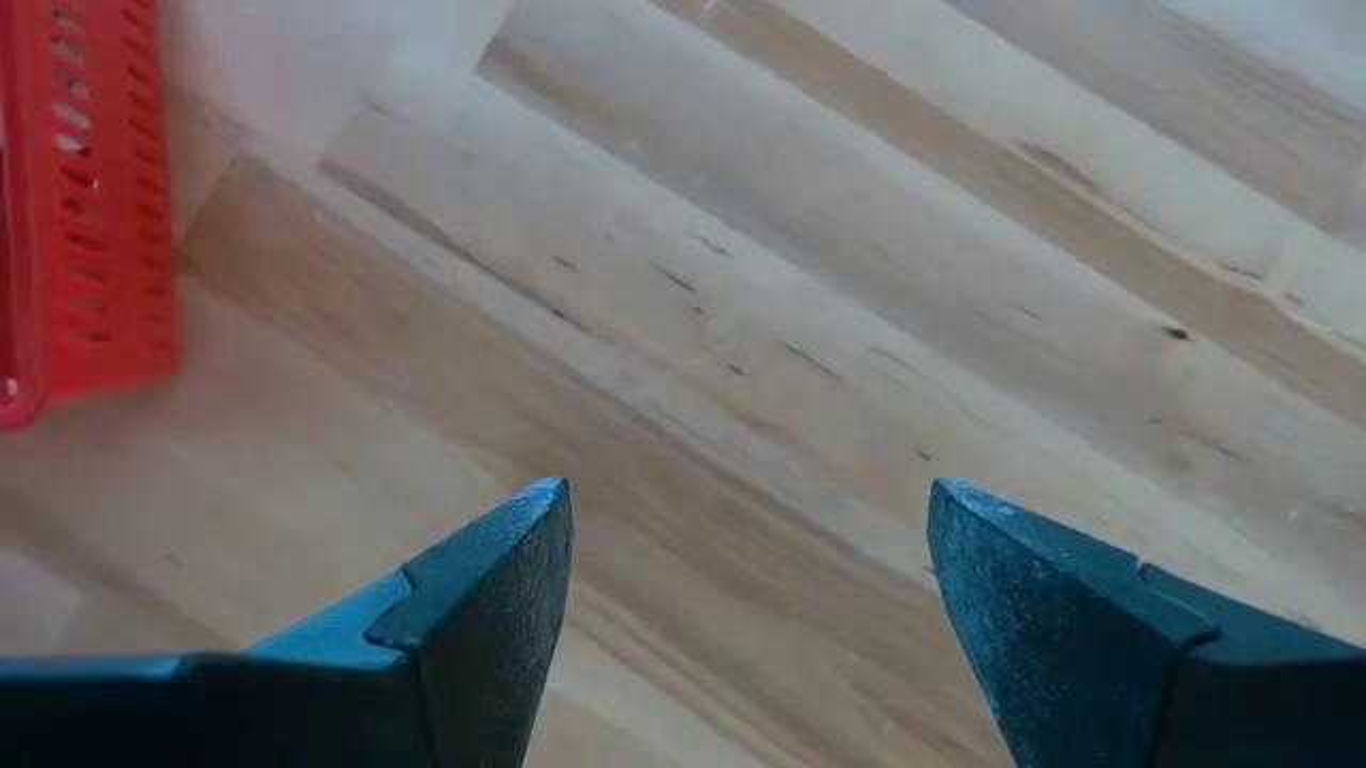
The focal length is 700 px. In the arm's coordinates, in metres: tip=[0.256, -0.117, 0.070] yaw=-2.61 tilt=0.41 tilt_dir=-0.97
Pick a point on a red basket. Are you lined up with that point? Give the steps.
Red basket: at (88, 259)
Going straight down, the gripper lands at: (743, 467)
Gap right in the image ≈ -0.145 m
Gap up in the image ≈ 0.048 m
Image right, in the arm's axes = (cos(yaw), sin(yaw)) = (cos(-2.61), sin(-2.61)) = (-0.862, -0.507)
Image up, in the arm's axes = (-sin(yaw), cos(yaw)) = (0.507, -0.862)
Move = gap right · image right + gap up · image up = -0.145 · (-0.862, -0.507) + 0.048 · (0.507, -0.862) = (0.149, 0.032) m
Target = tip + move = (0.256, -0.117) + (0.149, 0.032) = (0.405, -0.085) m
Length of the move = √(0.149² + 0.032²) = 0.152 m
Lined up (within 0.02 m)? 0.152 ≥ 0.02, so no
